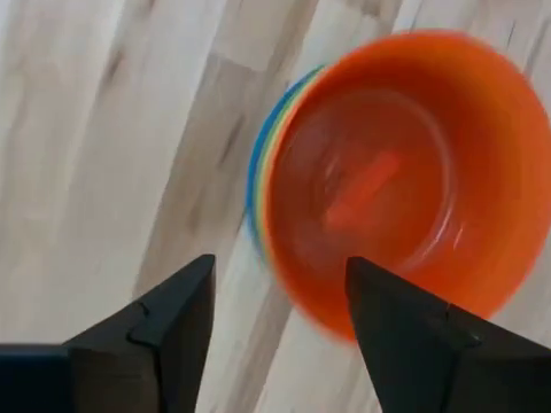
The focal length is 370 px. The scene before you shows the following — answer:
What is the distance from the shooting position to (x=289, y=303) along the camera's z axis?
0.215 meters

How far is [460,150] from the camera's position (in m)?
0.178

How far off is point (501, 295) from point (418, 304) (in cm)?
10.2

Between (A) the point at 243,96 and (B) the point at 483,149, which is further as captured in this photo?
(A) the point at 243,96

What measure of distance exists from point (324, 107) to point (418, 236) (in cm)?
8.0

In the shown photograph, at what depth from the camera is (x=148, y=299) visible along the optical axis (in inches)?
2.94

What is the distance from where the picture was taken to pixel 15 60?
0.534 feet

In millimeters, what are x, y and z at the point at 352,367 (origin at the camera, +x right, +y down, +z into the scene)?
(48, 100, 231)

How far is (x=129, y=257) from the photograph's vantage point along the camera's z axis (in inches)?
7.39

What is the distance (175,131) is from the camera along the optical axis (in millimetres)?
185

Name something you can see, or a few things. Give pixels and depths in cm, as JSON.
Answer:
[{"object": "orange bowl", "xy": [412, 172], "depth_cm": 18.6}]

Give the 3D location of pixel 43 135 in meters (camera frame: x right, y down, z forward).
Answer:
(-0.111, -0.034, 0.170)

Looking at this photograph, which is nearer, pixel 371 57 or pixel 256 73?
pixel 371 57

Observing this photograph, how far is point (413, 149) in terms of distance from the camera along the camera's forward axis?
0.602 ft

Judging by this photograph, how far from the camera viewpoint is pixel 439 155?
184 millimetres

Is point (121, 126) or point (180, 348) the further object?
point (121, 126)

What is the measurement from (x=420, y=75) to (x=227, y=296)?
143 millimetres

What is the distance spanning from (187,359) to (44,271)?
0.140 meters
